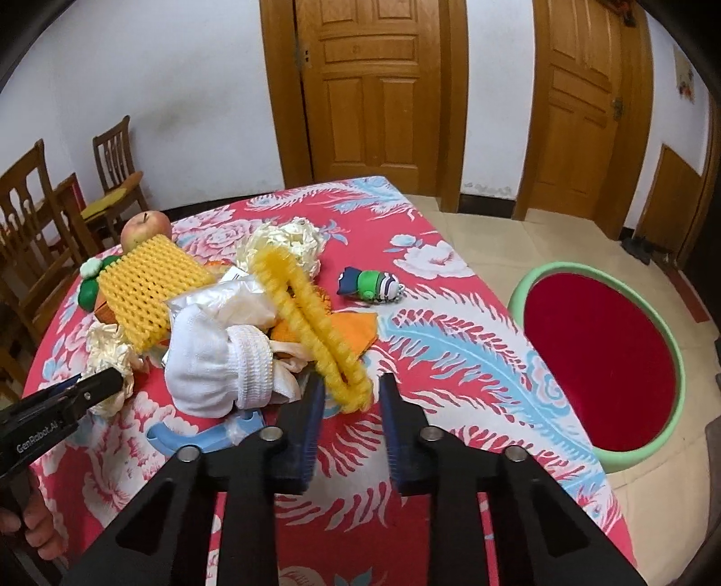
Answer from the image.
<question>farther from camera: point <195, 233> or point <370, 356>?
A. point <195, 233>
B. point <370, 356></question>
<answer>A</answer>
<question>how far apart point <184, 116> and point <419, 180>
A. 6867 millimeters
B. 1493 millimeters
C. 3202 millimeters
D. 696 millimeters</question>
<answer>B</answer>
<question>How far is it from point <195, 233> over to point <193, 193>?
A. 789 millimeters
B. 3181 millimeters
C. 1584 millimeters
D. 393 millimeters</question>
<answer>C</answer>
<question>the depth at point <184, 116>?
A. 1718 millimeters
B. 1103 millimeters</question>
<answer>B</answer>
<question>I'd like the distance from the camera to point <193, 193>.
A. 907 millimeters
B. 2485 millimeters
C. 1501 millimeters</question>
<answer>C</answer>
<question>Depth of point <475, 443> from the viewer?
A. 236 millimeters
B. 434 millimeters
C. 70 millimeters
D. 128 millimeters</question>
<answer>D</answer>
